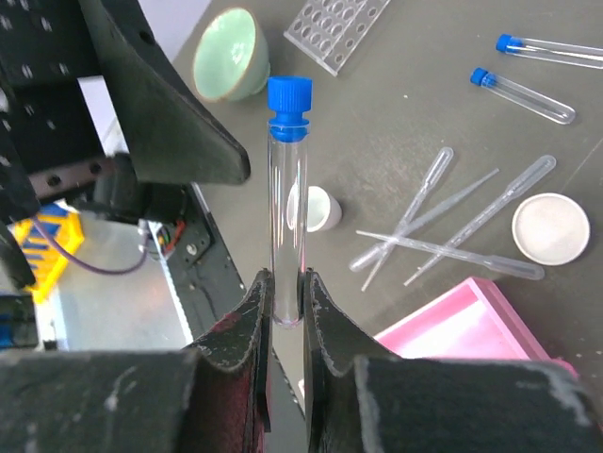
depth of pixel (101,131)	74 cm
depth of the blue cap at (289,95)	10 cm
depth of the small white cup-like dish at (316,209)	39 cm
